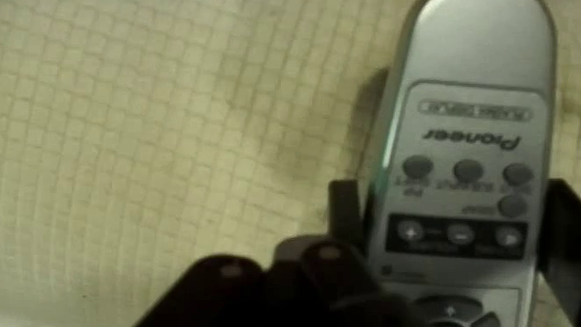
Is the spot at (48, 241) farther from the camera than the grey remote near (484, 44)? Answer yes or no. yes
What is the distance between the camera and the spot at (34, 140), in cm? It's 23.2 centimeters away.
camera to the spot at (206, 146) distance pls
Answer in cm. About 22.4 centimeters from the camera.
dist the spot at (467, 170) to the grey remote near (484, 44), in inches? Somewhere around 1.3 inches.
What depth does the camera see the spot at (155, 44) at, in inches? Estimated at 8.8 inches.
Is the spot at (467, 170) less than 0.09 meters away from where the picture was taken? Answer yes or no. no
